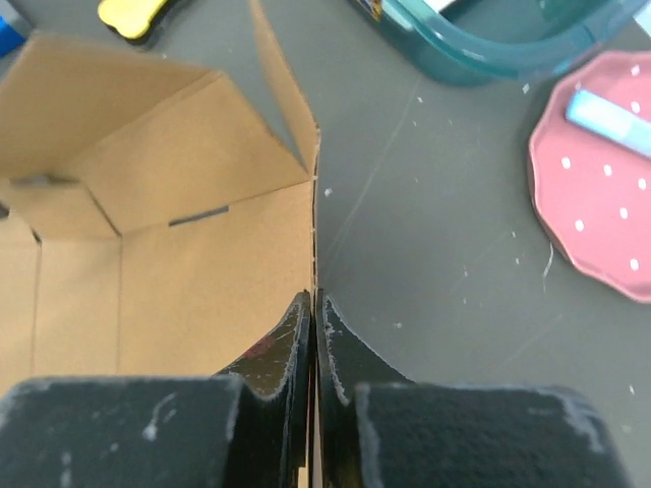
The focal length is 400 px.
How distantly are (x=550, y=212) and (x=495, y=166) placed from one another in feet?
0.180

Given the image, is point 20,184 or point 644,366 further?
point 644,366

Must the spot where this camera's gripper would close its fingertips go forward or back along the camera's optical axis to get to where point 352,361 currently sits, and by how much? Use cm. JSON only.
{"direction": "back", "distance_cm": 6.4}

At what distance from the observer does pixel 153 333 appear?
0.862 ft

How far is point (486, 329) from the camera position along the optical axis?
30.1 centimetres

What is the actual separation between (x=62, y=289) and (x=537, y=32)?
1.397 feet

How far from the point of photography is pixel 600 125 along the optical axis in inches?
11.85

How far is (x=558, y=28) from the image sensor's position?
1.048 feet

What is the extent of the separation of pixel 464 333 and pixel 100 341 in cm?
26.4

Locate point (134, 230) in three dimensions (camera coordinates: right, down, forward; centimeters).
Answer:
(-13.5, -1.2, 28.0)

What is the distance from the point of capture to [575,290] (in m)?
0.309

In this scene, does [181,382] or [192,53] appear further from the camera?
[192,53]

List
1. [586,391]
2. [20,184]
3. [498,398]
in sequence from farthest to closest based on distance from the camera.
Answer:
1. [586,391]
2. [20,184]
3. [498,398]

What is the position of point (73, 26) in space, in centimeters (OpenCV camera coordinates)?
(-19.7, -17.3, 30.9)

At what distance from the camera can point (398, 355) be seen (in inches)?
11.62

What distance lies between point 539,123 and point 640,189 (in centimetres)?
9.9

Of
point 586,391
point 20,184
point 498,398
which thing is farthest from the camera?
point 586,391

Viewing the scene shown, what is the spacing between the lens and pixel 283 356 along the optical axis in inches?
3.48

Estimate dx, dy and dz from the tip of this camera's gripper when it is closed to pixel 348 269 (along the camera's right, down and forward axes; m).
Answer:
(0.021, -0.003, 0.151)

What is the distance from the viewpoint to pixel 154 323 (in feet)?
0.865

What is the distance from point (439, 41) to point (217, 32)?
180 millimetres

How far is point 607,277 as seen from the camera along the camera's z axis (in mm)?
297

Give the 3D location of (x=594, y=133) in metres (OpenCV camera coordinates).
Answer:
(0.213, -0.090, 0.312)

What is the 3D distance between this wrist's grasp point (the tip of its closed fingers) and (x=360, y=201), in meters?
0.170

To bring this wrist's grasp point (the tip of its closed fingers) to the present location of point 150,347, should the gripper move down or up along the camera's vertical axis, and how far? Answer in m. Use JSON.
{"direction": "down", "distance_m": 0.046}

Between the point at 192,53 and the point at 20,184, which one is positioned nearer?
the point at 20,184

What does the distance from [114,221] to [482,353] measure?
28.3 centimetres
